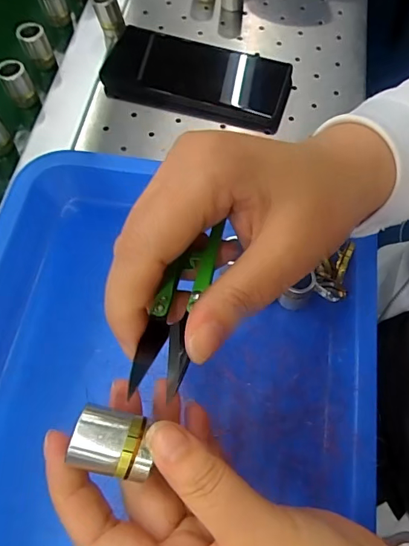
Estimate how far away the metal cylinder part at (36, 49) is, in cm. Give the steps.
Edges: (24, 22), (48, 70)
Real size ≈ 4.9 cm
Size in the image = √((48 − 24)² + (70 − 22)²) = 54 px
Focal length ≈ 420 px
Depth = focal length × real size / size in the image = 420 × 4.9 / 54 = 38.1 cm
